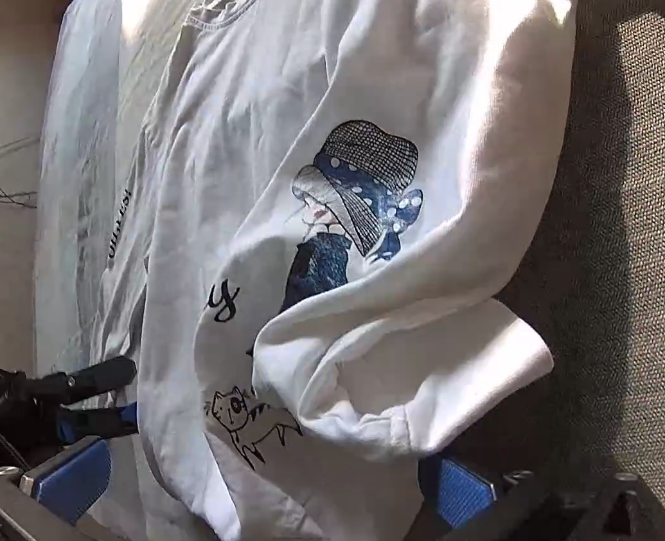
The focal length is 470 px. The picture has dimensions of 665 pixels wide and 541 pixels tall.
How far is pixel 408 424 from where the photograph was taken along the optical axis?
0.121m

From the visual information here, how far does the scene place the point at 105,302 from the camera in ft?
1.817

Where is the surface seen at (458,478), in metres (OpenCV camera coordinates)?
(0.031, 0.048, 0.104)

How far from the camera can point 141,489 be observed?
1.476 feet

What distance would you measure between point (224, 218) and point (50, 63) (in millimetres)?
2420

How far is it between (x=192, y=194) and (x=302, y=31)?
161mm

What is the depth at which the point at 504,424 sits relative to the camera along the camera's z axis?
0.522 ft

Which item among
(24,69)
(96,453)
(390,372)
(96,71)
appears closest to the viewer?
(96,453)

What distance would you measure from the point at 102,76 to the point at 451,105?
28.27 inches

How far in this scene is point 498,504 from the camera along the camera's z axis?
0.254 ft

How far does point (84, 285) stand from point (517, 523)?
2.323ft

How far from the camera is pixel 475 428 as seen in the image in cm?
15.8

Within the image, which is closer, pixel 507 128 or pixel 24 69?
pixel 507 128

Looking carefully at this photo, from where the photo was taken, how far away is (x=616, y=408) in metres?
0.133

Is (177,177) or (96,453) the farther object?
(177,177)

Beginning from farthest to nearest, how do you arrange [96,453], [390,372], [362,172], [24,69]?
1. [24,69]
2. [362,172]
3. [390,372]
4. [96,453]

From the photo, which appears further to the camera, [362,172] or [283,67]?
[283,67]

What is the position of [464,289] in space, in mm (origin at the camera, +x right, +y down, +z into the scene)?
(36, 4, 127)

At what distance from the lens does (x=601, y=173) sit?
142 millimetres

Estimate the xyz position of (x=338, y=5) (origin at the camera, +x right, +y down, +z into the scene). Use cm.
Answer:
(0.8, -15.2, 24.5)

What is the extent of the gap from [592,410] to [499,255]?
0.218 feet

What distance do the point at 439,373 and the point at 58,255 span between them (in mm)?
926

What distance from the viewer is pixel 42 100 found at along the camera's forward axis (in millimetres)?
1937
